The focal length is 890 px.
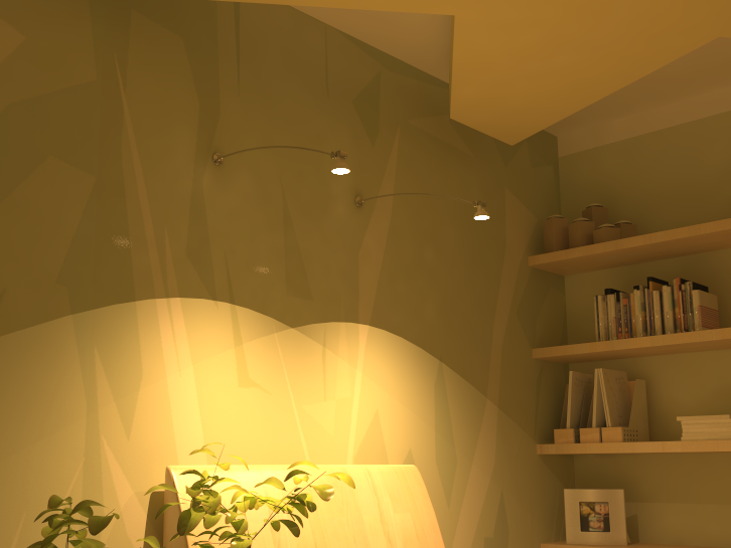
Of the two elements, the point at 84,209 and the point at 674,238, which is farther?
the point at 674,238

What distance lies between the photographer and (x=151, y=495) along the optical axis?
7.57 ft

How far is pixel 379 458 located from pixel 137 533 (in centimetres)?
97

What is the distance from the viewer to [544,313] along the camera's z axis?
12.8ft

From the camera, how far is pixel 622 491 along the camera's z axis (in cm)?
357

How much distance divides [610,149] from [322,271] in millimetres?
1745

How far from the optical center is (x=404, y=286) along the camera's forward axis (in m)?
3.22

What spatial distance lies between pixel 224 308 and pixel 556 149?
2180mm

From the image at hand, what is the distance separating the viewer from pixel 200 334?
2512 millimetres

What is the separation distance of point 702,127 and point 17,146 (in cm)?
276

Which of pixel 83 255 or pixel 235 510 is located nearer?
pixel 235 510

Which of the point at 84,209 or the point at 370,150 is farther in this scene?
the point at 370,150

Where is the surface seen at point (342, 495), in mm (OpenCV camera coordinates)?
(-69, 673, 2686)

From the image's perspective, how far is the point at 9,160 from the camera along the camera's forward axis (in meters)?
2.16

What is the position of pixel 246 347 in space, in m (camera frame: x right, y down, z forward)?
(-0.35, 0.22, 2.63)

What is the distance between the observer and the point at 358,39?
3.24 metres

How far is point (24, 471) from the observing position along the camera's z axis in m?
2.06

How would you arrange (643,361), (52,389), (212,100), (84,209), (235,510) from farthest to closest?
1. (643,361)
2. (212,100)
3. (84,209)
4. (52,389)
5. (235,510)

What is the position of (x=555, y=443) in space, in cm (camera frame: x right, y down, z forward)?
(78, 70, 368)

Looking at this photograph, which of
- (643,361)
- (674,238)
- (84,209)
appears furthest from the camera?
(643,361)

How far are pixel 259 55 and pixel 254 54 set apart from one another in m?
0.02

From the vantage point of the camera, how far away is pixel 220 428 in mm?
2508

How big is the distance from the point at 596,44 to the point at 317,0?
888 millimetres
